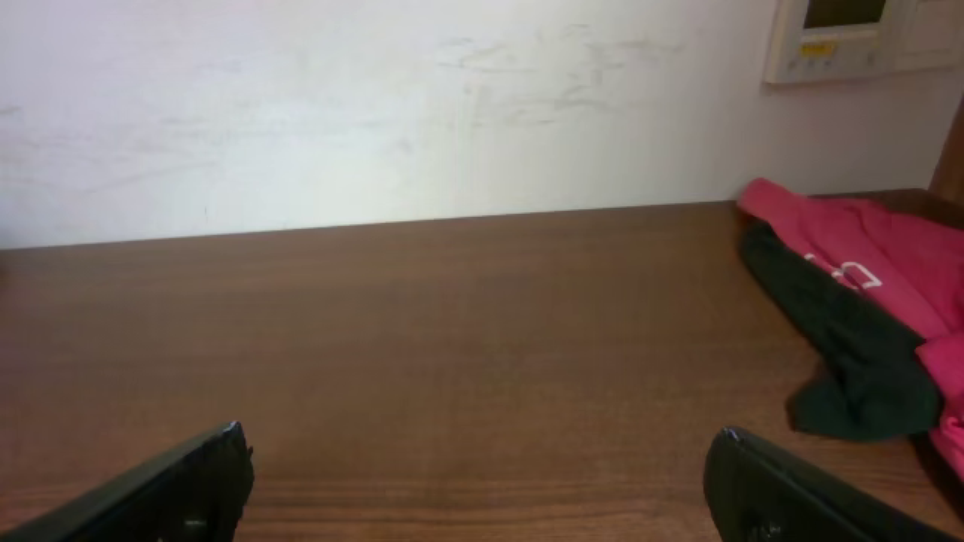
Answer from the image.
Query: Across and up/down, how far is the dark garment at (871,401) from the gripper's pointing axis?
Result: Move 9.8 inches right and 5.2 inches down.
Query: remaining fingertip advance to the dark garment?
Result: 6.9 inches along the approach axis.
